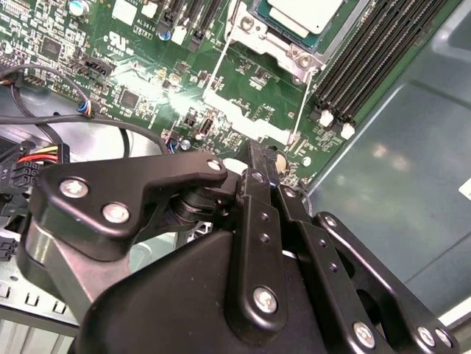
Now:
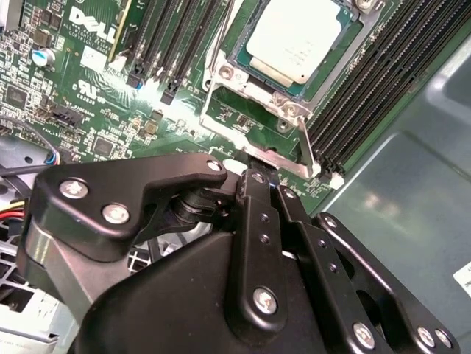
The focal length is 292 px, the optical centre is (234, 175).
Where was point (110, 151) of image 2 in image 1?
[136, 103]
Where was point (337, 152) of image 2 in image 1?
[348, 103]
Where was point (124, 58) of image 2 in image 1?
[155, 5]
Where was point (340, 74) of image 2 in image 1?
[352, 27]
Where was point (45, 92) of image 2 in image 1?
[78, 44]
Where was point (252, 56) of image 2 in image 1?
[271, 6]
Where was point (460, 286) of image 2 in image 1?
[465, 197]
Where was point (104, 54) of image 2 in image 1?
[135, 5]
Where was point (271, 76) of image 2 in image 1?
[289, 27]
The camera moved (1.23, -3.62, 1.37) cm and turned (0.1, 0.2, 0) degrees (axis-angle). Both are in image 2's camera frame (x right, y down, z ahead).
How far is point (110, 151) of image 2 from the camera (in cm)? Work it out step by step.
Match in image 1: (136, 103)
Lens distortion: small
Corrected for the turn = (136, 103) rotated by (-0.1, -0.2, 0) degrees = (135, 103)
Shift in y = 103 - 151 = -48 px
Pixels from centre = 103 - 175 = -72 px
Depth = (focal length * move down - pixels from centre * move ahead) / shift = (292 * (-3.62) - (-72) * 1.37) / (-48) = (-1057.04 - (-98.64)) / (-48) = -958.4 / (-48) = 20.0 cm
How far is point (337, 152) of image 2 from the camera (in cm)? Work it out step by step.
Match in image 1: (348, 103)
Lens distortion: small
Corrected for the turn = (348, 103) rotated by (-0.1, -0.2, 0) degrees = (347, 104)
Shift in y = 104 - 152 = -48 px
Pixels from centre = 104 - 175 = -71 px
Depth = (focal length * move down - pixels from centre * move ahead) / shift = (292 * (-3.62) - (-71) * 1.37) / (-48) = (-1057.04 - (-97.27)) / (-48) = -959.77 / (-48) = 20.0 cm
